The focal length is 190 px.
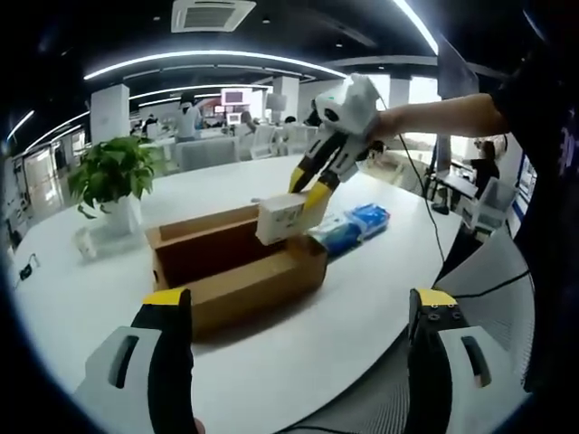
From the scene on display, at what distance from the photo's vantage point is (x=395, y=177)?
2.36 m

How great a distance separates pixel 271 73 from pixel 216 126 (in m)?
2.69

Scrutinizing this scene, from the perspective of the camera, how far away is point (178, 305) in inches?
3.04

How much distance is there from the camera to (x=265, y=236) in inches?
10.15

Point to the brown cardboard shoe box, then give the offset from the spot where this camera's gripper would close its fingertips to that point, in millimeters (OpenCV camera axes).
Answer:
(237, 272), offset (-124, 81, 247)

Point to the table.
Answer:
(80, 298)

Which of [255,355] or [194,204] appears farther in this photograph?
[194,204]

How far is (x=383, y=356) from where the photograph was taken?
0.21 m

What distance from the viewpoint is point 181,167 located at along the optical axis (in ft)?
3.53

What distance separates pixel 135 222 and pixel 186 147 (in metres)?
0.76

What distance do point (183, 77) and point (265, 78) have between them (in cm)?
294.6

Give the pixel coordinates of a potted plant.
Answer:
(113, 176)

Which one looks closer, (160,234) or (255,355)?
(255,355)

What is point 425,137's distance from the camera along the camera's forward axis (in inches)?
149.58

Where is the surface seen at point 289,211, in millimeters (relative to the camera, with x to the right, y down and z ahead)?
(-12, 2, 255)

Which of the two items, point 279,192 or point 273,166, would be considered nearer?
point 279,192

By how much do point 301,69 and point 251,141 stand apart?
4277 millimetres

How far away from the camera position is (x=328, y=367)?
20.7 cm

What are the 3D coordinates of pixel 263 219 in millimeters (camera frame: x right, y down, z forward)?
(-45, 12, 248)

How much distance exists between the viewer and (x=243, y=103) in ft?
9.97
